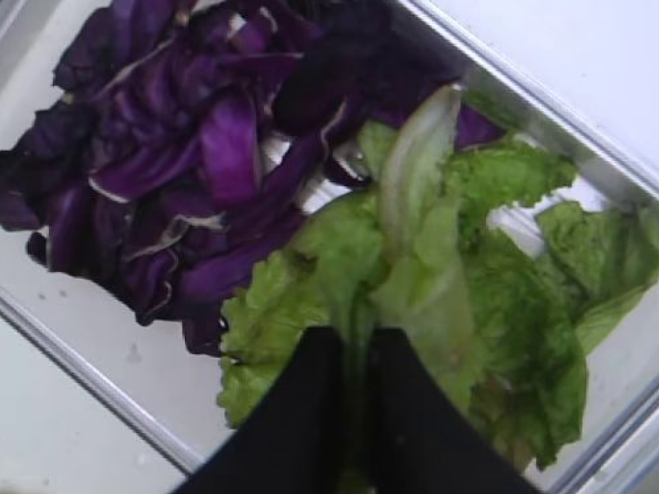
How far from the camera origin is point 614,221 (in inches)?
7.42

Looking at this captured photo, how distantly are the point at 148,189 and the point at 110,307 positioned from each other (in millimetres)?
53

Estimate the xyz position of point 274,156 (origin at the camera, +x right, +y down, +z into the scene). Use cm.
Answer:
(-1.8, -2.9, 20.6)

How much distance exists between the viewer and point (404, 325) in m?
0.120

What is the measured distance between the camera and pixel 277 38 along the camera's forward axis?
0.615 ft

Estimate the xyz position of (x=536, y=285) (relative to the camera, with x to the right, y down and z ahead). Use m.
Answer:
(0.061, 0.012, 0.190)

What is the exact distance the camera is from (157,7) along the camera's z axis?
189 millimetres

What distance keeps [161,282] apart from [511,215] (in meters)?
0.112

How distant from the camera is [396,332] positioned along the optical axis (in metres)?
0.116

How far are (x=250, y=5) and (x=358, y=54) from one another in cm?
4.2

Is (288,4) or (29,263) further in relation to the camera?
(29,263)

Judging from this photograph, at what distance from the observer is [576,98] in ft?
0.614

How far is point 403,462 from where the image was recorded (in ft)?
0.256

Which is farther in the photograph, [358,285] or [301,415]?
[358,285]

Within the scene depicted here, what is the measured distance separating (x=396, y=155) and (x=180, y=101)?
64 millimetres

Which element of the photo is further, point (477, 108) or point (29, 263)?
point (29, 263)

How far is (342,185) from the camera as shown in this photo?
0.189 metres
